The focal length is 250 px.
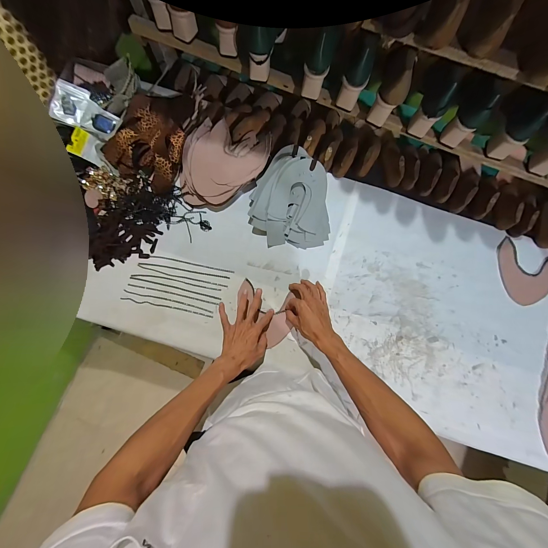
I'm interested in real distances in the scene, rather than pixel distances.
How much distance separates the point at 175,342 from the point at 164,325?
52 millimetres

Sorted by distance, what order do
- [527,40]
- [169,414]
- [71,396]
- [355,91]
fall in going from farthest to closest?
1. [71,396]
2. [355,91]
3. [527,40]
4. [169,414]

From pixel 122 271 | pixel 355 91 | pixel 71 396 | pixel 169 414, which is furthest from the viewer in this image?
pixel 71 396

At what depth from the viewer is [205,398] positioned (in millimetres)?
426

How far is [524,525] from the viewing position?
0.230m

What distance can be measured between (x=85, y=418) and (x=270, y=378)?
142.2cm

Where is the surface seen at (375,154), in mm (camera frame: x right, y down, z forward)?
(285, -335, 701)

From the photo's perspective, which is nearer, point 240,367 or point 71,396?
point 240,367

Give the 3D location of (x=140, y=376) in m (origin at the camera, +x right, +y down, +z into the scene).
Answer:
(-0.777, 0.595, 1.456)

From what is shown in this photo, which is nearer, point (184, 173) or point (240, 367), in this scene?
point (240, 367)

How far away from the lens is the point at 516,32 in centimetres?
43.3

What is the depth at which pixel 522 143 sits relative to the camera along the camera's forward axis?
1.851 feet

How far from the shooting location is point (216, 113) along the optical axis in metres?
0.688

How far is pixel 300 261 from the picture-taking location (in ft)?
2.209

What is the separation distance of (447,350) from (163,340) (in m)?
0.729

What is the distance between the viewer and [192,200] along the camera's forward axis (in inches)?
27.14

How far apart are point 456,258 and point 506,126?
0.322 m

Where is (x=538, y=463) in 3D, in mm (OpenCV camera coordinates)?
(637, 456, 601)

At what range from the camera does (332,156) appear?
67.5 cm

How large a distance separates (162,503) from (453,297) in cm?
74.4

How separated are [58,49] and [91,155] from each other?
34.9 centimetres

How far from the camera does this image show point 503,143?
582mm
